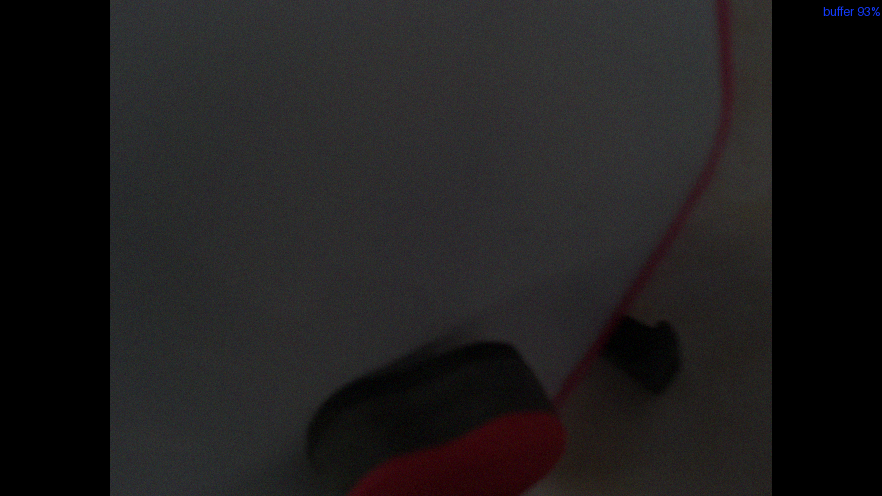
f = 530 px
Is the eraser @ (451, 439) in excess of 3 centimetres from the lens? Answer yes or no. yes
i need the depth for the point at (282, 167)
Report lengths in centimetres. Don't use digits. six centimetres
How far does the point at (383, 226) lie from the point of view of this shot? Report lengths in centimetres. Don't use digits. eight centimetres
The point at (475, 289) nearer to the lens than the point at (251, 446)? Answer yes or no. no
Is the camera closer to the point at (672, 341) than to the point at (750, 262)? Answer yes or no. yes
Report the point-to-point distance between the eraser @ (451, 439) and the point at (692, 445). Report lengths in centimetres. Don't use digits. twelve centimetres
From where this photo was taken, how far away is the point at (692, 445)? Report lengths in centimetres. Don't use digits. fifteen centimetres
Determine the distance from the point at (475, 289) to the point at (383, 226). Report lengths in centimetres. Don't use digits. three centimetres
